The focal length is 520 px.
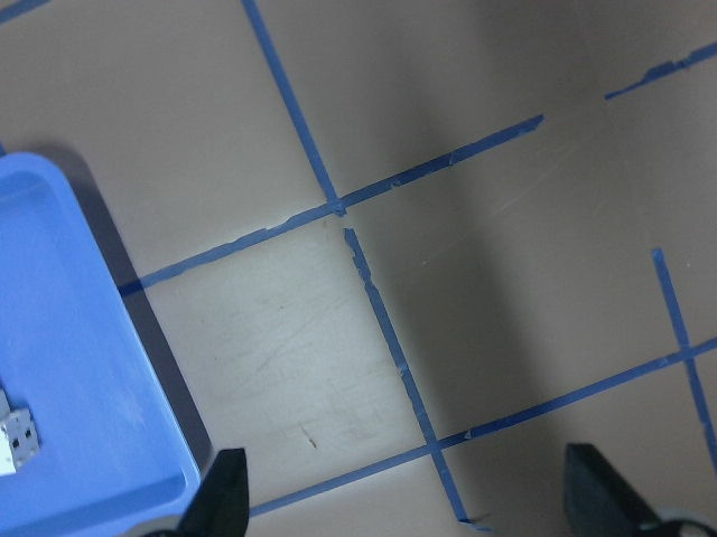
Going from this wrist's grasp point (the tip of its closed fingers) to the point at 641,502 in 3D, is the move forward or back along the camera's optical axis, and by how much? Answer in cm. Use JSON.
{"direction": "back", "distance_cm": 4.8}

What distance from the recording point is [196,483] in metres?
0.447

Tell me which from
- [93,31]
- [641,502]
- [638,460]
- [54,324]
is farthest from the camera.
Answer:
[638,460]

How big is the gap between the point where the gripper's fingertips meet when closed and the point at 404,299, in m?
0.293

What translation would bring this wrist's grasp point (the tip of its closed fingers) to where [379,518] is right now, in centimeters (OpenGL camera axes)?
(0.4, -17.6, -32.9)

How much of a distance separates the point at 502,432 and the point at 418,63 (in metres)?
0.330

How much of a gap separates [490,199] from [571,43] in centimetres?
13.8

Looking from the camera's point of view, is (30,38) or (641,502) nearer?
(641,502)

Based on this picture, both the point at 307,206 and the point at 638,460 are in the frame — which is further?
the point at 638,460

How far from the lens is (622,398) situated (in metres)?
0.469

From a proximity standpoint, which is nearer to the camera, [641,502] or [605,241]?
[641,502]

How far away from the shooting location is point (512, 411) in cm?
47.0

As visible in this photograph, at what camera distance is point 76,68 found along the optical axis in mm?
414

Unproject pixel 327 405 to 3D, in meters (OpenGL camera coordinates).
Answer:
(-0.031, -0.122, -0.468)

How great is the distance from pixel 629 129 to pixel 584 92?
4.9cm

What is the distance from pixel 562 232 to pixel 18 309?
47.2cm

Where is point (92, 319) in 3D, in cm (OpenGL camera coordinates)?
(-23.3, -4.2, -44.9)

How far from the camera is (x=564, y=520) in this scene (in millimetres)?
491

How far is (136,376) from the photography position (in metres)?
0.459

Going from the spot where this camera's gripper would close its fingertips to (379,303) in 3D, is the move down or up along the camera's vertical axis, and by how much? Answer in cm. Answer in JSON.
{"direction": "up", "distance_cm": 2.9}

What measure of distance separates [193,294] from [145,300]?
42 millimetres

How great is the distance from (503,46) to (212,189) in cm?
26.3

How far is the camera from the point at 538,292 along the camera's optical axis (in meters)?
0.451

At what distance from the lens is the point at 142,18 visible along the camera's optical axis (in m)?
0.408

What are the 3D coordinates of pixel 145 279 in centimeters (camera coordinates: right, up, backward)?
(-18.5, -0.7, -44.5)

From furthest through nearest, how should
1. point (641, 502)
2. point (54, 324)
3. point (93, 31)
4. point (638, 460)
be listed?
point (638, 460) → point (54, 324) → point (93, 31) → point (641, 502)

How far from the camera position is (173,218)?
0.436 m
